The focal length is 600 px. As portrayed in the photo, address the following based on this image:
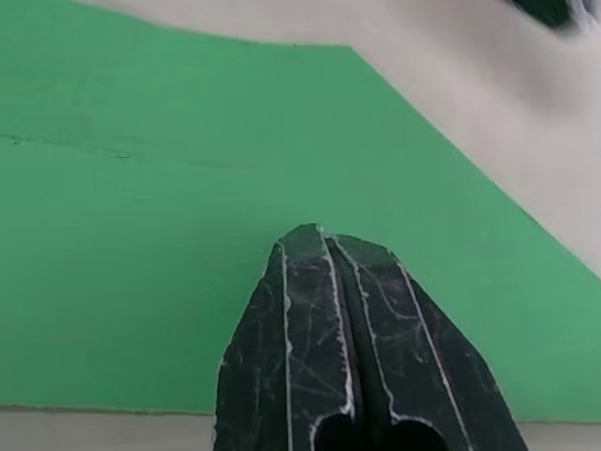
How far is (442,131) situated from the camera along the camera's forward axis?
0.129 meters

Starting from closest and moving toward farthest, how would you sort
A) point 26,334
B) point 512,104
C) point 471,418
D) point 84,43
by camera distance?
point 471,418 → point 26,334 → point 84,43 → point 512,104

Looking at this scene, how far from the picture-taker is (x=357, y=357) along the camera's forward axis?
0.066 meters

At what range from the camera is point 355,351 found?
0.219ft

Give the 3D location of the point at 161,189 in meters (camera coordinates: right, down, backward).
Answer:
(-0.023, -0.006, -0.099)

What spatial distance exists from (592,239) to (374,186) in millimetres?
51

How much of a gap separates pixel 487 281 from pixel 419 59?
0.053 meters

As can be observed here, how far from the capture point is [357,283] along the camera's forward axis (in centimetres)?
7.7

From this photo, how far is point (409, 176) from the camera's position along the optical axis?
113 millimetres

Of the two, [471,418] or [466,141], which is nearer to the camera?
[471,418]

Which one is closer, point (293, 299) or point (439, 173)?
point (293, 299)

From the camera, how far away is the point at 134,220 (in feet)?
0.315

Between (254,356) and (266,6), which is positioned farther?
(266,6)

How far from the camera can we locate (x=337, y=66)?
12.7 centimetres

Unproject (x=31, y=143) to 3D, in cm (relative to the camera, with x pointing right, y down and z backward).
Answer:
(-4.6, -1.4, -10.0)

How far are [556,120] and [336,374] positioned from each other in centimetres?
9.9

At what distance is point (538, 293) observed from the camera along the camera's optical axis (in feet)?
0.362

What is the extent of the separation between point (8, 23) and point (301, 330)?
8.5 cm

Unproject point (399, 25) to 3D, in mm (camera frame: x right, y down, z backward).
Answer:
(23, -46, -134)

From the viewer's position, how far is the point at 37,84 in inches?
4.14

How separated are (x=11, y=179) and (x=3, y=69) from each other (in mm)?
23

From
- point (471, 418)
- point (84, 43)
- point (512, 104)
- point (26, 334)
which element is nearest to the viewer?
point (471, 418)

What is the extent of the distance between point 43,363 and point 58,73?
53mm
